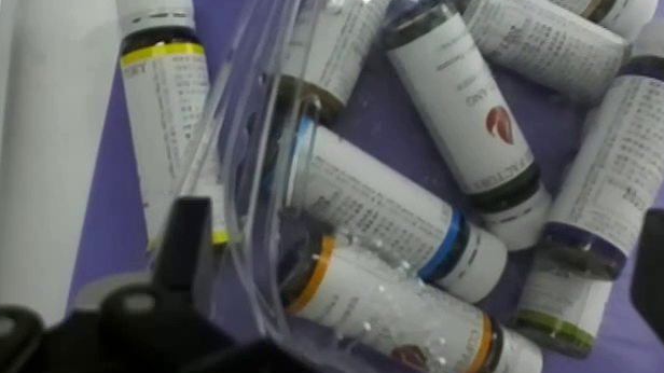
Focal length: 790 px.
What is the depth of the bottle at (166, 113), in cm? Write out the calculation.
Actual size ≈ 2.1 cm
Edges: (128, 119), (205, 107)
Size in pixels = √((205 - 128)² + (119 - 107)²) = 78 px
Distance from the camera = focal length · actual size / size in pixels = 790 · 2.1 / 78 = 21.3 cm
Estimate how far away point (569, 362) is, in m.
0.252
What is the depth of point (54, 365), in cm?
11.0
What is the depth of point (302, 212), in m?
0.227
